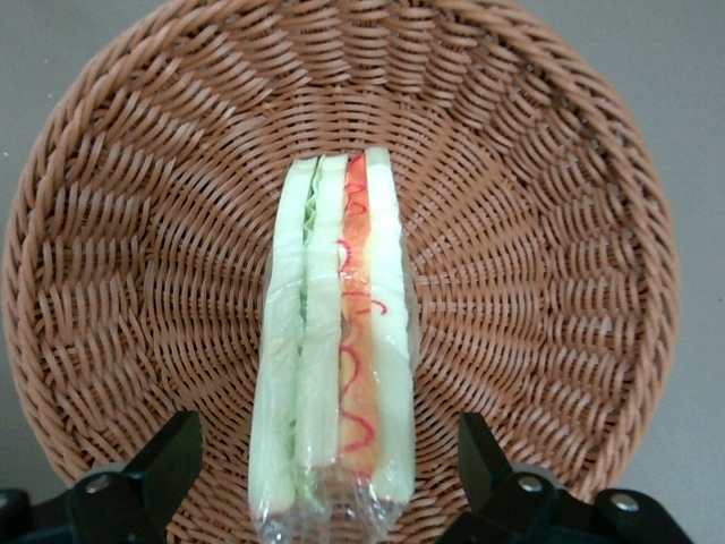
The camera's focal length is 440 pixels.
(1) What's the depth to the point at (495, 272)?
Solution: 9.1 inches
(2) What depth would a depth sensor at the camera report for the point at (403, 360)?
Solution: 5.7 inches
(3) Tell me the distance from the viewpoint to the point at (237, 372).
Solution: 9.3 inches
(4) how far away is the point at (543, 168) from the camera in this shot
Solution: 8.4 inches
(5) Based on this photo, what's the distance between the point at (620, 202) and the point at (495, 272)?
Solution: 2.6 inches
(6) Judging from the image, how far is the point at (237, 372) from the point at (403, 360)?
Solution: 5.0 inches
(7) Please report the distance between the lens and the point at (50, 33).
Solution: 8.9 inches
